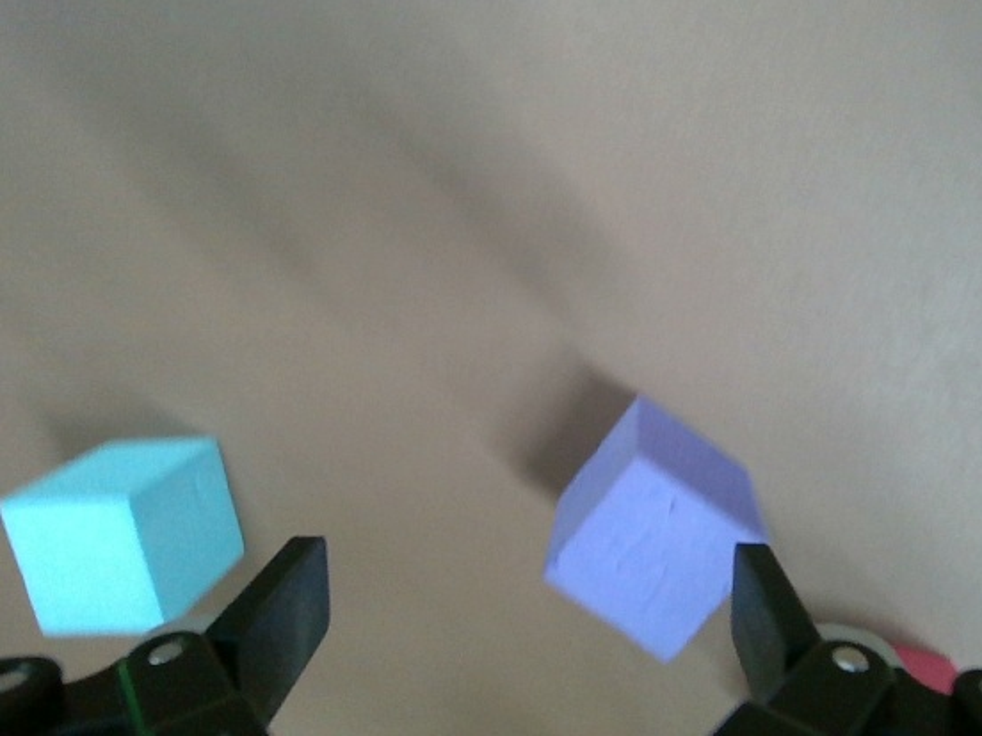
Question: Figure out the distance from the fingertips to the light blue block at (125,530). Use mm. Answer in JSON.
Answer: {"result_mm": 200}

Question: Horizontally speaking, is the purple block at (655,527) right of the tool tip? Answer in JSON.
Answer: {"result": true}

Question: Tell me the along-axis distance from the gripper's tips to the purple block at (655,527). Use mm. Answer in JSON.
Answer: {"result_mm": 78}

